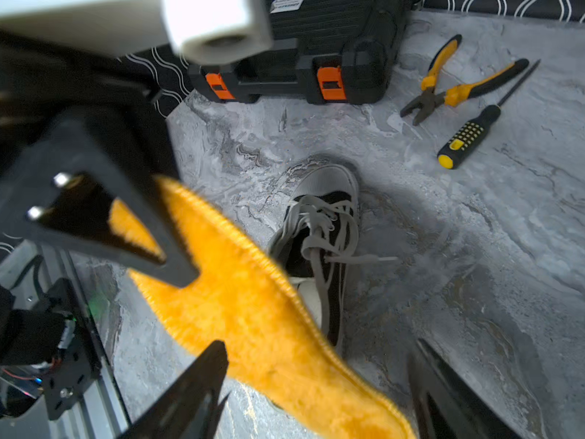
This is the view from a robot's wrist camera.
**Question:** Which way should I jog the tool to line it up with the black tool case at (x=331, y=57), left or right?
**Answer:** right

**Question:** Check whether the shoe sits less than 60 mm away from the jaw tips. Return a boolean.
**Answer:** false

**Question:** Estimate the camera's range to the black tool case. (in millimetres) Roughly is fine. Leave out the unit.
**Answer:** 337

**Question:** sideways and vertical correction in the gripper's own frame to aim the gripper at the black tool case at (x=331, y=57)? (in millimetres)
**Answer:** right: 13 and up: 117

